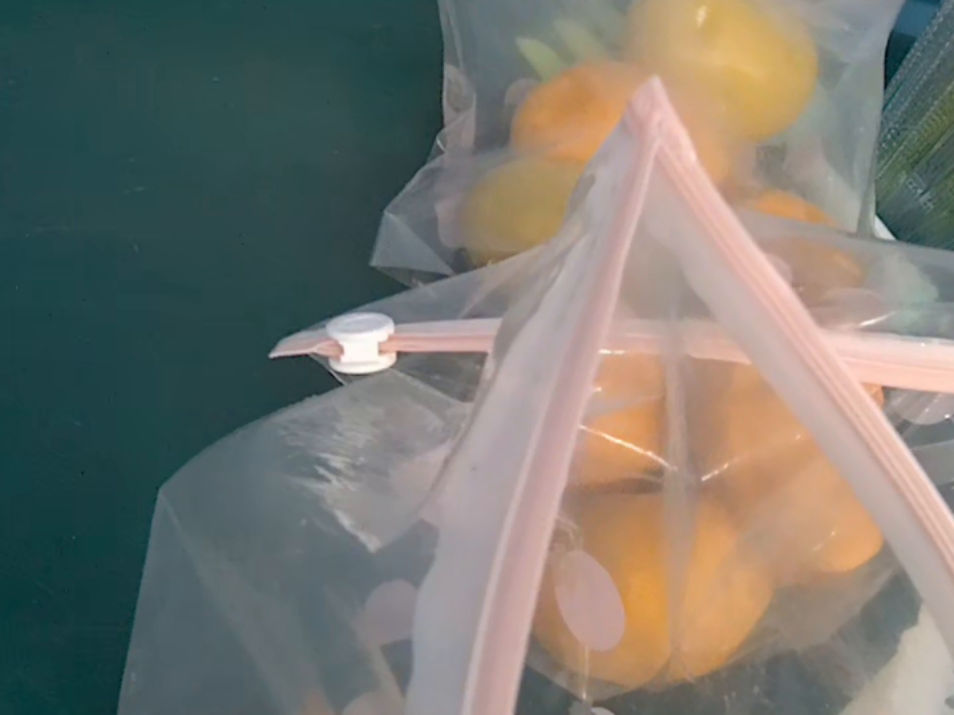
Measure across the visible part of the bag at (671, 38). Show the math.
Physical size ≈ 18.5 cm
Edges: (443, 28), (884, 49)
Size in the image = √((884 - 443)² + (49 - 28)²) = 441 px
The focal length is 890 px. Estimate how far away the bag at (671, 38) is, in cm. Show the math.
Distance from the camera = focal length × physical size / size in the image = 890 × 18.5 / 441 = 37.3 cm
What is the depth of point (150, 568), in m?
0.291
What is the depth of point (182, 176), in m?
0.345
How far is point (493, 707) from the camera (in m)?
0.099
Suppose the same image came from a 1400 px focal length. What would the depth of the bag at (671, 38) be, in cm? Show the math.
Distance from the camera = focal length × physical size / size in the image = 1400 × 18.5 / 441 = 58.7 cm
